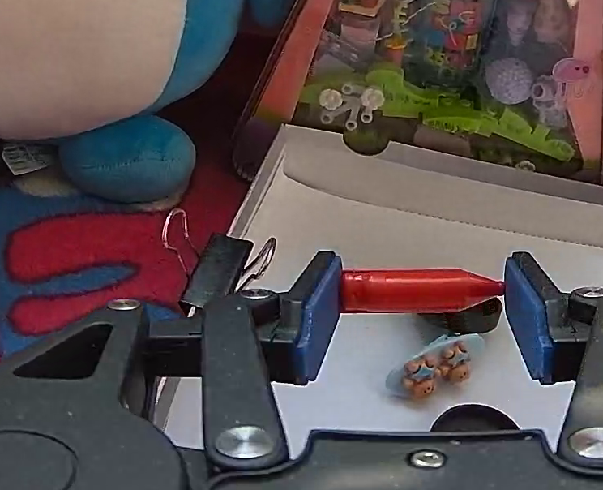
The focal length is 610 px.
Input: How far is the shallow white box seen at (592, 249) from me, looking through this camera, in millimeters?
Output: Close to 260 mm.
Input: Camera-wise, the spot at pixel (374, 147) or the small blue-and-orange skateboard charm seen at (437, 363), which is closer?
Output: The small blue-and-orange skateboard charm seen at (437, 363).
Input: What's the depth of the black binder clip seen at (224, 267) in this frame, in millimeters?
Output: 198 mm, roughly.
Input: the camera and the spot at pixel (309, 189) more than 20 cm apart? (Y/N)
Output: Y
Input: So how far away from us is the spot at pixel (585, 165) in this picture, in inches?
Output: 10.0 in from the camera.
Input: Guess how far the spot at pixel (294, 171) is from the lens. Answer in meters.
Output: Approximately 0.271 m.
